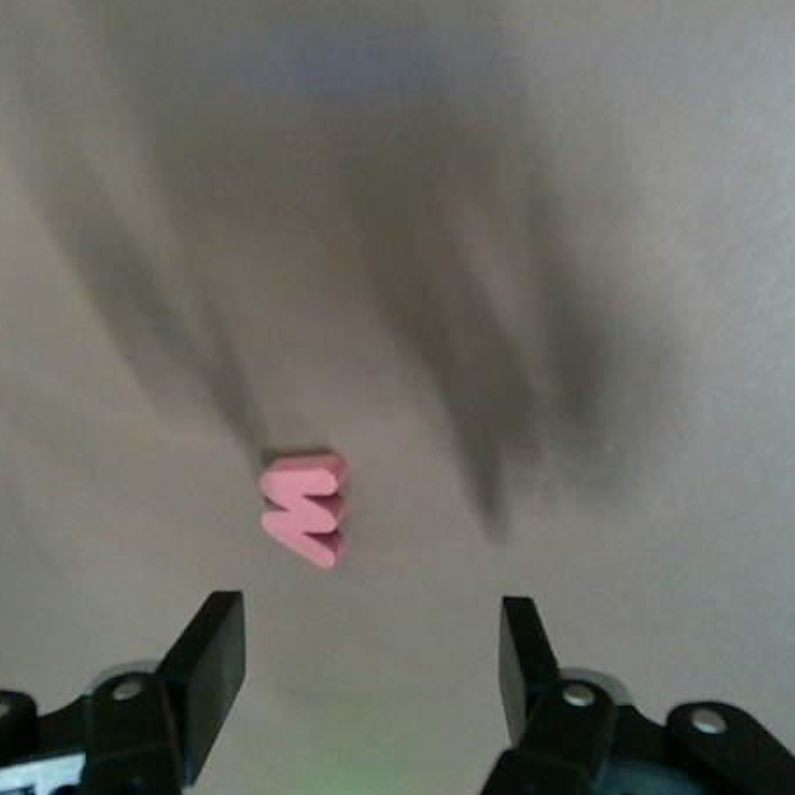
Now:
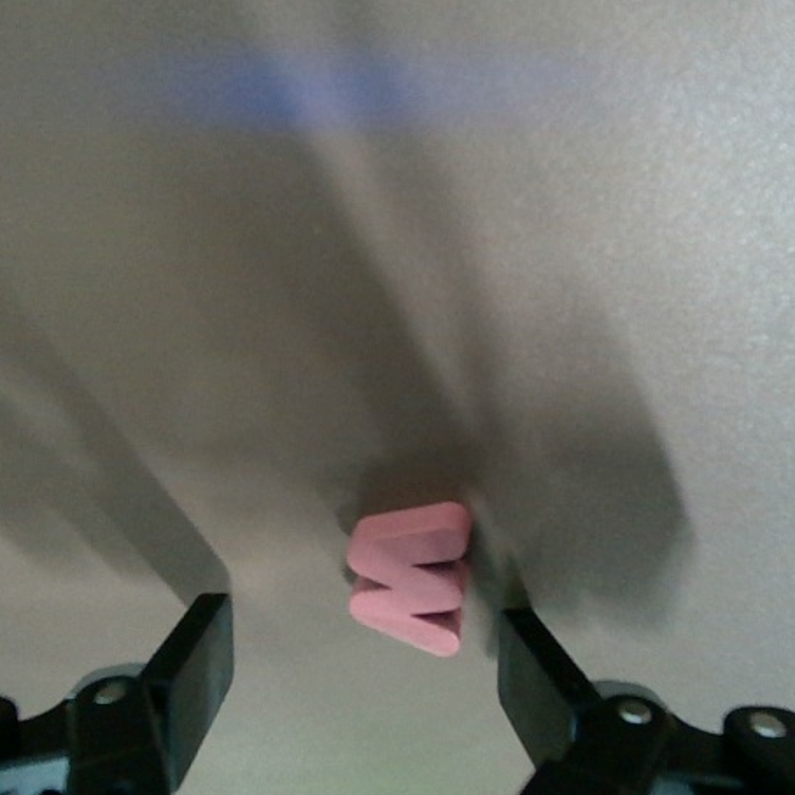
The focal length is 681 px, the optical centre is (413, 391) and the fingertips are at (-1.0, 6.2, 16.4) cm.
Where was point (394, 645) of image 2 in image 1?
[290, 553]
